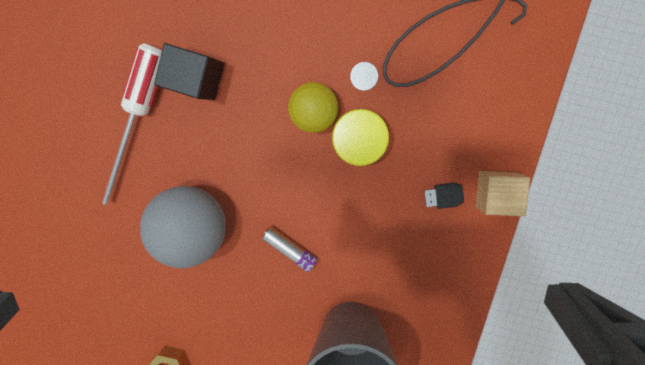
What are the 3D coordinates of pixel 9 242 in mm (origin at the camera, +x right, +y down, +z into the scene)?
(-290, 55, 406)

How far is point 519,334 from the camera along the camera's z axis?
1313mm

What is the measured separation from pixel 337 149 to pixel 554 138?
1.08 metres

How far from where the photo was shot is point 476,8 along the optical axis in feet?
1.15

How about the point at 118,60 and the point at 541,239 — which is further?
the point at 541,239

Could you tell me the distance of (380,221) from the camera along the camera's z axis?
382mm

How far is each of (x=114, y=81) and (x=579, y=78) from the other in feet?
3.96

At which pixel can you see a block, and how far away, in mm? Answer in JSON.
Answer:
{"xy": [189, 72], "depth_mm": 326}

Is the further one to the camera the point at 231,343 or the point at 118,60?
the point at 231,343

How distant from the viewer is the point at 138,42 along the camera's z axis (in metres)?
0.37

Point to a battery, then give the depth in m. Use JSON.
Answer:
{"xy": [289, 249], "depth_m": 0.376}

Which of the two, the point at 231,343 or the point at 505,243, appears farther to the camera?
the point at 231,343

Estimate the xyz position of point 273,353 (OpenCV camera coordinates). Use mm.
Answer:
(-46, 159, 408)

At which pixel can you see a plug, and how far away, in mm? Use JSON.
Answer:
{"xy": [445, 195], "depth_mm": 367}

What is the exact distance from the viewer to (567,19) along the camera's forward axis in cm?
34.6

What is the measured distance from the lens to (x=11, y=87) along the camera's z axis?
382 mm

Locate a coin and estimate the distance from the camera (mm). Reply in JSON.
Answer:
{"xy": [363, 76], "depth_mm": 361}

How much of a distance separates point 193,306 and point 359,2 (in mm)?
304

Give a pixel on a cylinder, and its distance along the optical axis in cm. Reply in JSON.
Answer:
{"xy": [360, 137], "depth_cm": 34.3}

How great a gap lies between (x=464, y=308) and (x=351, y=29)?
10.25 inches

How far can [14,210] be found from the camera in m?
0.40

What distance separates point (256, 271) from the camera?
39.6cm

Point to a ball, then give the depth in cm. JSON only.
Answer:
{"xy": [312, 107], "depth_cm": 33.0}
